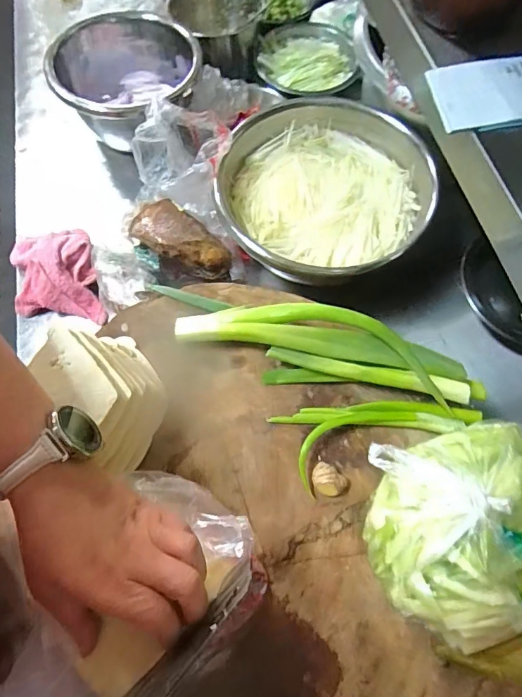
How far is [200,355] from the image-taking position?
0.415m

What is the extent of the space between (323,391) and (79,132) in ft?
1.838

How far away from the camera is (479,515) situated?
0.282 m

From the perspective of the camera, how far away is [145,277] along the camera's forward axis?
19.00 inches

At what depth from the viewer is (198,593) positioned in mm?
249

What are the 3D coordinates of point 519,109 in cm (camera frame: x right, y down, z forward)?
(23.6, -21.8, 38.2)

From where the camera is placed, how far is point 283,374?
395 millimetres

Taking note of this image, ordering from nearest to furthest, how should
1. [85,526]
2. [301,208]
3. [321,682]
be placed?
[85,526]
[321,682]
[301,208]

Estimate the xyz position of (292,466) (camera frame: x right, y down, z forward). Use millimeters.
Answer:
(28, 104, 370)

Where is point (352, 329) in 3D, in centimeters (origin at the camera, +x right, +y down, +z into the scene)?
(8.5, -1.8, 38.4)

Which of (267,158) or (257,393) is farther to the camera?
(267,158)

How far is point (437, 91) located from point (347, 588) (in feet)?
1.495

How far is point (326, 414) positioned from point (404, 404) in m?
0.072

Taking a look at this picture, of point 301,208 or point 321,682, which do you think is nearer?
point 321,682

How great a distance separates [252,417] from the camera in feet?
1.269

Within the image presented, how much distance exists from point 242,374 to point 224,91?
47.4cm

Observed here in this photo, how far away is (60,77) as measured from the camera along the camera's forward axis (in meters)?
0.563

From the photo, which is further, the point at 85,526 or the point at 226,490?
the point at 226,490

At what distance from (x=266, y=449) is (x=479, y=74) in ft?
1.349

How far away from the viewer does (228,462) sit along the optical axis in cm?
37.8

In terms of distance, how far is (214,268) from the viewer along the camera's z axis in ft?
1.657

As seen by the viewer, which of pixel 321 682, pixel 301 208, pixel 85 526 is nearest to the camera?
pixel 85 526

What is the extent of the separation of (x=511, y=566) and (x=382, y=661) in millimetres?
126
